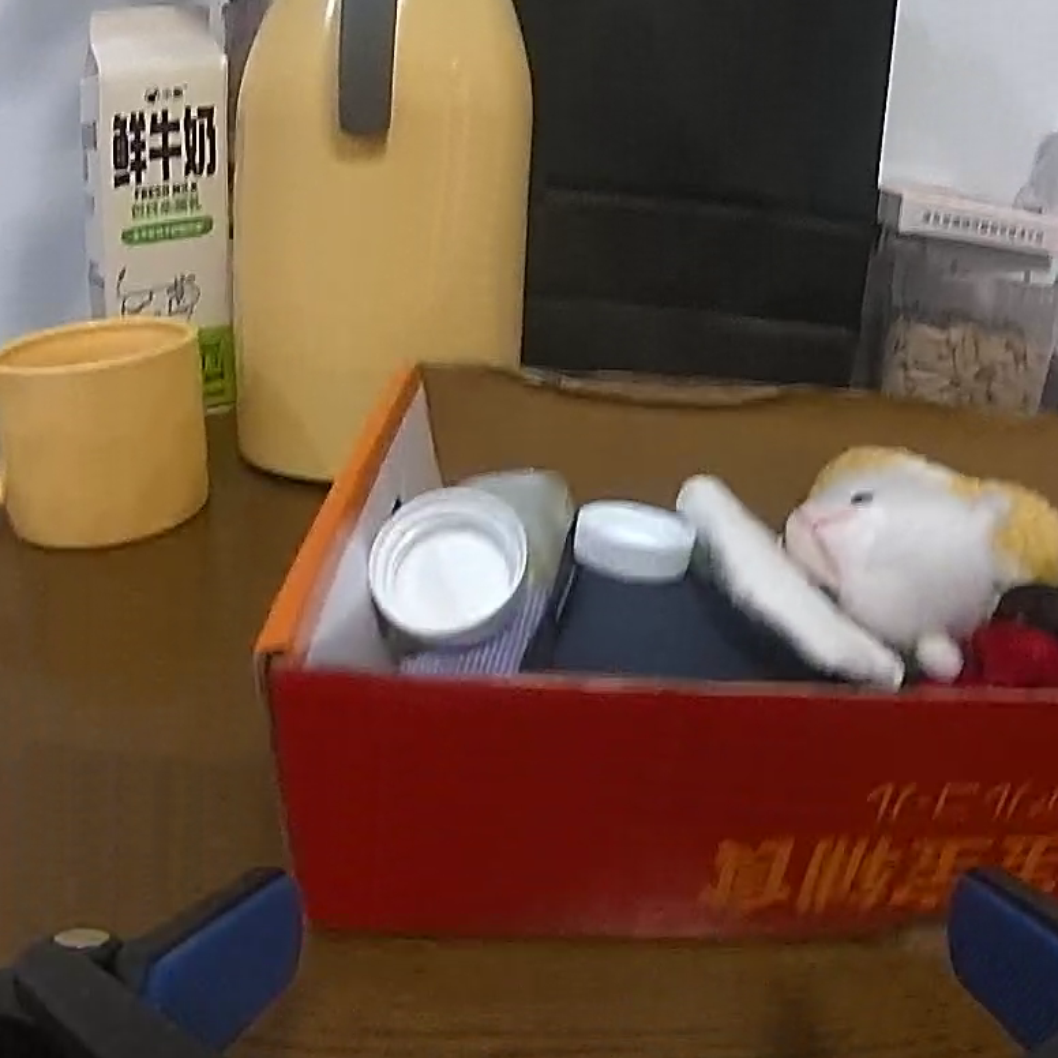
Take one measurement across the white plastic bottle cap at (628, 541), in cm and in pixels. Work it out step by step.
Actual size ≈ 2.9 cm
Edge pixels: (572, 533), (691, 550)
Apparent size = sqrt((691 - 572)^2 + (550 - 533)^2) = 120 px
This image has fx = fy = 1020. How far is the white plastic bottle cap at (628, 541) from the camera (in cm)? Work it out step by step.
Distance = focal length * actual size / apparent size = 1020 * 2.9 / 120 = 24.6 cm
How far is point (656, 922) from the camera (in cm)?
21.3
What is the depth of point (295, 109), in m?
0.37
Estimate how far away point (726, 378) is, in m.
0.57
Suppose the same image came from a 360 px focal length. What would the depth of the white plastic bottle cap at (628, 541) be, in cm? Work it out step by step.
Distance = focal length * actual size / apparent size = 360 * 2.9 / 120 = 8.7 cm
